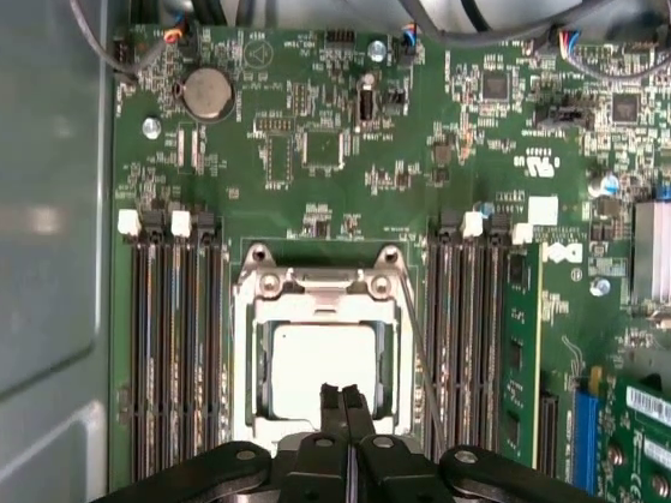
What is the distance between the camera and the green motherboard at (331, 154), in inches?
It's roughly 8.1 inches from the lens.
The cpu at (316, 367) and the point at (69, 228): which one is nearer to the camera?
The point at (69, 228) is nearer the lens.
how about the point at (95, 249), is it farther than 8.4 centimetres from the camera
Yes.
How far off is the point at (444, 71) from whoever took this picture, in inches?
Roughly 8.2 inches.
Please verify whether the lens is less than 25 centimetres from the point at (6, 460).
Yes.
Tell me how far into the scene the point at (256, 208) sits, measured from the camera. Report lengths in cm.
Somewhere near 20.3 centimetres.
